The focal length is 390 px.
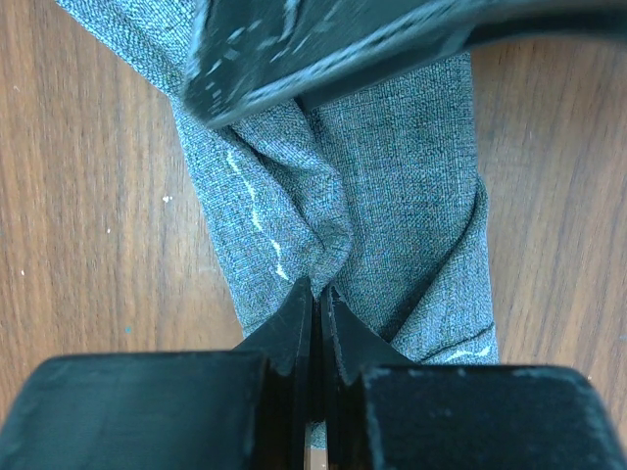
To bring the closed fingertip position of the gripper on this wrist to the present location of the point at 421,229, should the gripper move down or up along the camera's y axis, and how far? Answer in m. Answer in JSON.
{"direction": "up", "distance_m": 0.022}

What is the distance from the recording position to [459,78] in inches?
4.95

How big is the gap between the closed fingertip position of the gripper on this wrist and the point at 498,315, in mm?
77

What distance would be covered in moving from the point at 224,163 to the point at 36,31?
0.089m

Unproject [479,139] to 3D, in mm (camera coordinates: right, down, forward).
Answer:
(59, -38, 143)

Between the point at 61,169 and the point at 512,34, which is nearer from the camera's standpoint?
the point at 512,34

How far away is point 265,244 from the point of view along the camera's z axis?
0.144m

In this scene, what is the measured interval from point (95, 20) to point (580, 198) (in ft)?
0.609

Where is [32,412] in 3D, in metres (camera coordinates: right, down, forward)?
(-0.023, 0.014, 0.031)

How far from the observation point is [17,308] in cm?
17.6

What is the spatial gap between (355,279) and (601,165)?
3.99 inches

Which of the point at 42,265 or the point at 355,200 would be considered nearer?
the point at 355,200

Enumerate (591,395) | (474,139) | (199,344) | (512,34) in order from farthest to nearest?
(199,344) → (474,139) → (512,34) → (591,395)

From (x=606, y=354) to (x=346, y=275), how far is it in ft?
0.386

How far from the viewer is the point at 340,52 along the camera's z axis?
0.258 feet

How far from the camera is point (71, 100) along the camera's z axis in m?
0.150

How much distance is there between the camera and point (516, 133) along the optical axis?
5.57 inches

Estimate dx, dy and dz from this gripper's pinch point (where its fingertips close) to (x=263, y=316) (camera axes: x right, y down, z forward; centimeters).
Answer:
(-2.2, 1.3, 0.8)

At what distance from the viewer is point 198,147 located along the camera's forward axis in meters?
0.139

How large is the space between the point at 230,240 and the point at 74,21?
100 millimetres

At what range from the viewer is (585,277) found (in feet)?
0.504

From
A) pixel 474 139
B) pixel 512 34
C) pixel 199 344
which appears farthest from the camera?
pixel 199 344

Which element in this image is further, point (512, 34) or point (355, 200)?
point (355, 200)

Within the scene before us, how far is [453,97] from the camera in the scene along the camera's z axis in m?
0.127

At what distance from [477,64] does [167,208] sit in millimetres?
131

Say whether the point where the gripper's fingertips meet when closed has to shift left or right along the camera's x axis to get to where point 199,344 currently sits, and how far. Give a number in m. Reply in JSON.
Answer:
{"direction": "left", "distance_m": 0.054}

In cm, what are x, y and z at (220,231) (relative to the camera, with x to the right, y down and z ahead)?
(-3.9, -0.4, 14.9)
